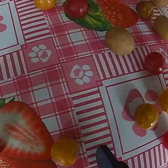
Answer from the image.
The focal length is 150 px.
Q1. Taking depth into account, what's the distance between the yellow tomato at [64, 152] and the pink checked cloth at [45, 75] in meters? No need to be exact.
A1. ~0.07 m

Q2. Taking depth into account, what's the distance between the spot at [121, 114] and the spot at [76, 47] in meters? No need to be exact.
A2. ~0.07 m

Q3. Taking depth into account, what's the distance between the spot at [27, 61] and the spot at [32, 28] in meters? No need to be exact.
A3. ~0.04 m

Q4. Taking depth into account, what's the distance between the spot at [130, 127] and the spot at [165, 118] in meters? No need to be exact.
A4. ~0.05 m

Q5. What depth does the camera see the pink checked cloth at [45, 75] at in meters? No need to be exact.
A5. ~0.12 m

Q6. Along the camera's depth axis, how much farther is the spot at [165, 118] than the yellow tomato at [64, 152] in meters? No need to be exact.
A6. ~0.04 m

